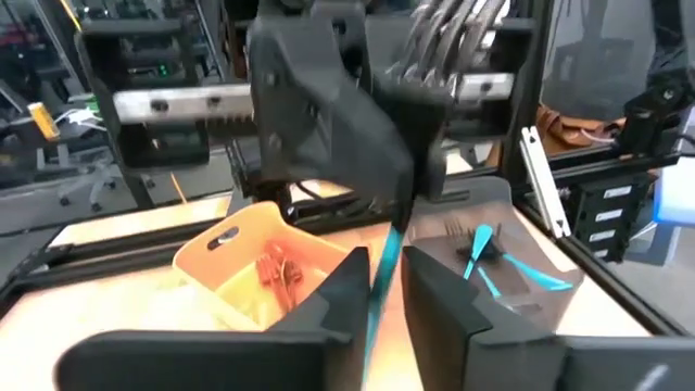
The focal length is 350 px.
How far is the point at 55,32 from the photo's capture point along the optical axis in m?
2.54

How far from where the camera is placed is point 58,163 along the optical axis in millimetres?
2372

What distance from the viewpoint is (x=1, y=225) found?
2456mm

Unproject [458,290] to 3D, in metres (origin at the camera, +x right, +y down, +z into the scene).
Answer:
(0.023, 0.019, 0.074)

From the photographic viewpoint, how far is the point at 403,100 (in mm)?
97

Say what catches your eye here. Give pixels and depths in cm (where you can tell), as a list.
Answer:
- orange container [250, 266]: 45.4 cm
- blue-handled fork [380, 284]
- grey container [510, 218]: 42.9 cm

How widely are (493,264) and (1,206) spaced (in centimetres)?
367.1

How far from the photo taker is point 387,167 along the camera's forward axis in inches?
3.58

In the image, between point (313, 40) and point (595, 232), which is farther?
point (595, 232)

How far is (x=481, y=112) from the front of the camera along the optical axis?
0.19 meters

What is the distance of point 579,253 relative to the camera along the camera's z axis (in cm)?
41.9

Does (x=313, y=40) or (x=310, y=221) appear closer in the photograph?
(x=313, y=40)

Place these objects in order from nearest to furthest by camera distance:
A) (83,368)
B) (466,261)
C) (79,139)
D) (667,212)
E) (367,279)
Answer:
(83,368) → (367,279) → (466,261) → (667,212) → (79,139)

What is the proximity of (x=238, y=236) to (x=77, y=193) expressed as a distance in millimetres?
3043

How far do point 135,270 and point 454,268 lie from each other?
0.44m

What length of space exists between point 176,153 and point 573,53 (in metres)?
1.19

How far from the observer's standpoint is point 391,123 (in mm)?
95

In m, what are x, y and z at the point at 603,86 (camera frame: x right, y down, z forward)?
(0.706, -0.316, 0.973)
